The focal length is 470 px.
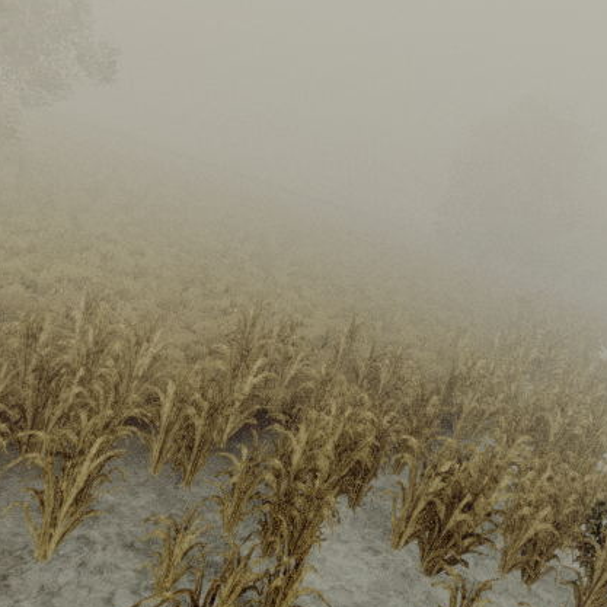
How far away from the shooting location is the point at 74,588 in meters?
5.48

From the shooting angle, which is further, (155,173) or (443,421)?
(155,173)

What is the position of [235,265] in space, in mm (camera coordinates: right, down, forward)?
(-2333, -1404, 17179)

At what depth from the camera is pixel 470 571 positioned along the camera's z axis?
281 inches

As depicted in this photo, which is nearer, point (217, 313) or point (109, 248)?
point (217, 313)

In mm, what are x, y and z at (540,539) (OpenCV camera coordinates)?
(3527, 3478, 6664)

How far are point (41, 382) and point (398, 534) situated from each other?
529 cm

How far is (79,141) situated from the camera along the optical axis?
3414cm

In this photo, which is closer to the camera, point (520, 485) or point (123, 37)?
point (520, 485)

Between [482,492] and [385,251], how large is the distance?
30183 millimetres

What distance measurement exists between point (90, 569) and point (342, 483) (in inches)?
139

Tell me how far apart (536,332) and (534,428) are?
9.84 metres

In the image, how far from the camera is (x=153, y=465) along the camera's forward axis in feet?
23.7

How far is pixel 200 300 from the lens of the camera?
43.6 ft

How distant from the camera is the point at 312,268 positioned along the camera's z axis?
20631mm

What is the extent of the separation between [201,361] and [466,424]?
6.11 m

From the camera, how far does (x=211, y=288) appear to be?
46.8ft

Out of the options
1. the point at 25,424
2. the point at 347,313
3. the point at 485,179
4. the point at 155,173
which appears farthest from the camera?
the point at 485,179

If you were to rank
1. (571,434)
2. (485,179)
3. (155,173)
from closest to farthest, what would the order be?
(571,434) → (155,173) → (485,179)

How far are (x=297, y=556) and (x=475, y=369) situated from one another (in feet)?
27.7

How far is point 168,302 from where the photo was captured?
1182 centimetres

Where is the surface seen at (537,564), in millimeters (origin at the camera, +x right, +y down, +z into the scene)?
(3595, 3963, 6901)

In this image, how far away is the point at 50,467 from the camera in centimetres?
516
